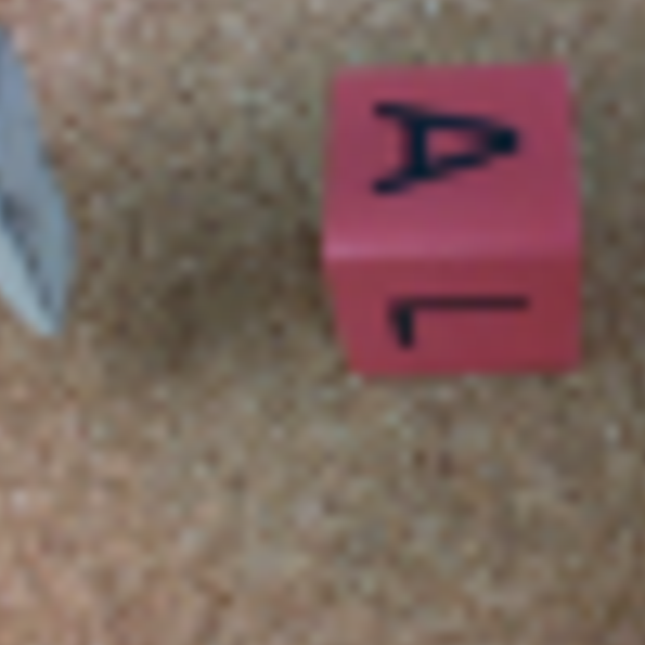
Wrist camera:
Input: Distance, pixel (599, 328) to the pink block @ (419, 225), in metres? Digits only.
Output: 0.046
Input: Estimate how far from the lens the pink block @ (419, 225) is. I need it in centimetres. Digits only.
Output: 18.2
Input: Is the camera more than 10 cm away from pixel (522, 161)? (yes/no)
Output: yes
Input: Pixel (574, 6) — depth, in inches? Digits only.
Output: 10.0
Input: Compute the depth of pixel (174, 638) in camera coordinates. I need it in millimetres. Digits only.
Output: 194
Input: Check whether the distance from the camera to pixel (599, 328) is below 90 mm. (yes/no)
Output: no
